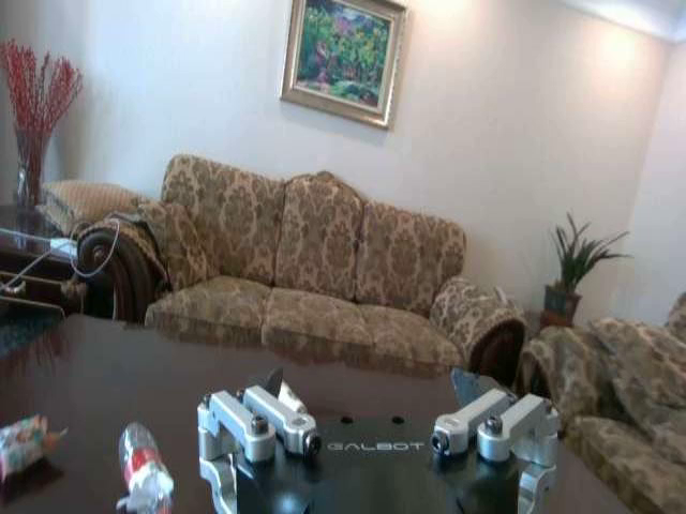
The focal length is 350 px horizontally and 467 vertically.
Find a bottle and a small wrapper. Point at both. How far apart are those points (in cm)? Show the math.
Bottle: at (148, 481), depth ~ 63.7 cm
Small wrapper: at (27, 441), depth ~ 65.1 cm
Difference across the image ~ 24.0 cm
Depth difference = 65.1 - 63.7 = 1.4 cm
Distance = sqrt(difference across the image**2 + depth difference**2) = sqrt(24.0**2 + 1.4**2) = 24.0 cm
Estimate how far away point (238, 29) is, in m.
2.42
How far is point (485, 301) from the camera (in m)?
2.02
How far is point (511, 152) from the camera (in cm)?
278.5
